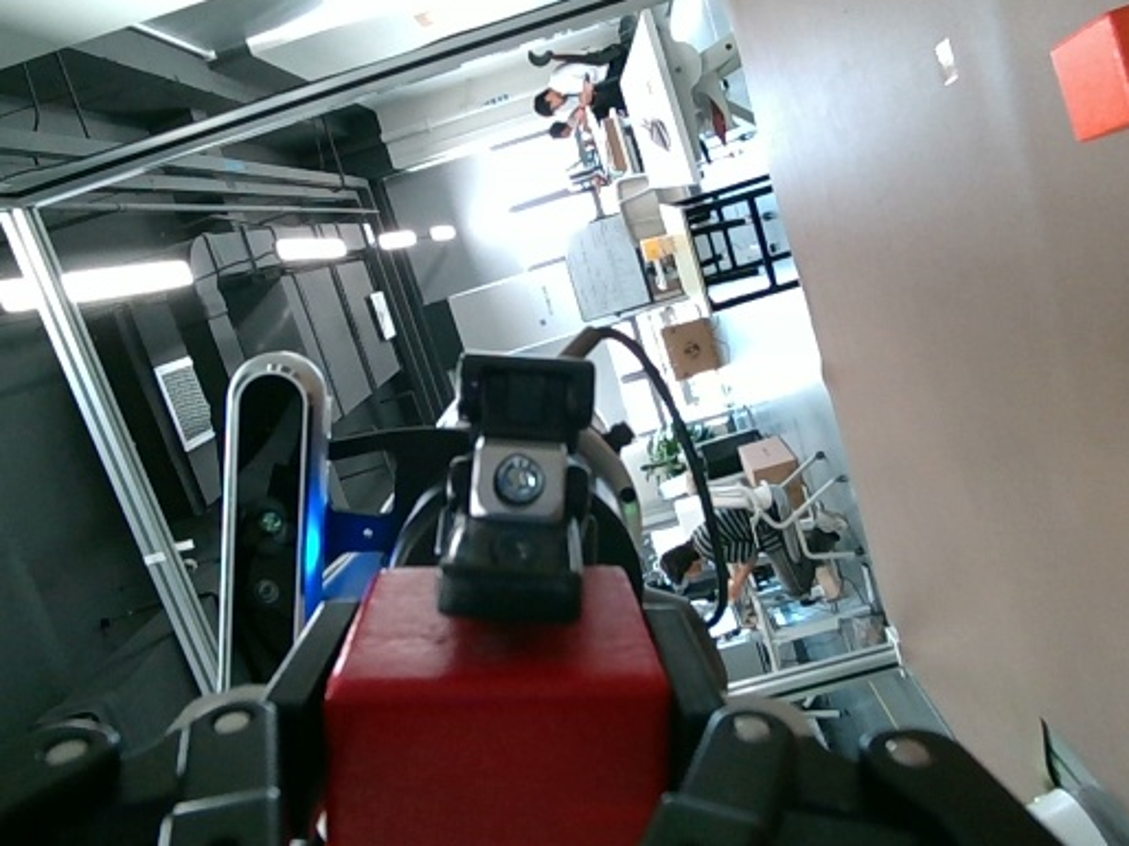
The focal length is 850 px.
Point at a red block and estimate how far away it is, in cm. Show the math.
Position in the image: (485, 741)
Opposite edges: (327, 715), (667, 715)
Size in the image = 667 - 327 = 340 px
Real size ~ 4.8 cm
Depth = focal length * real size / size in the image = 850 * 4.8 / 340 = 12.0 cm
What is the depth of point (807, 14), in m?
0.923
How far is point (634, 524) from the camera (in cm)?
21.8
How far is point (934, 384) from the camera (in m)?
0.865
